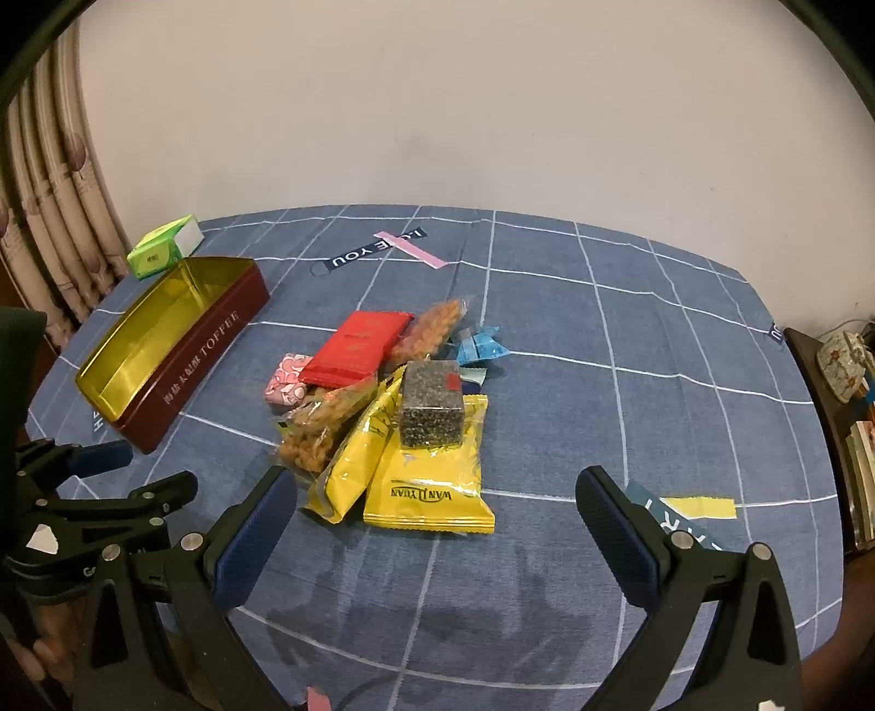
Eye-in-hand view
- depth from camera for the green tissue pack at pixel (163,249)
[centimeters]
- Its depth is about 41.3 cm.
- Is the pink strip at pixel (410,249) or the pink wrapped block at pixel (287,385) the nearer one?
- The pink wrapped block sits closer.
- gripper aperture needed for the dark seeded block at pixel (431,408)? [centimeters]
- About 3.5 cm.
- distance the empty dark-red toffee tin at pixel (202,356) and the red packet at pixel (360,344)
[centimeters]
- They're about 16.8 cm apart.
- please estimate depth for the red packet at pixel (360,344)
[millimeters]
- Its depth is about 267 mm.
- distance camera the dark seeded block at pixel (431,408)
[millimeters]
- Estimated at 183 mm.
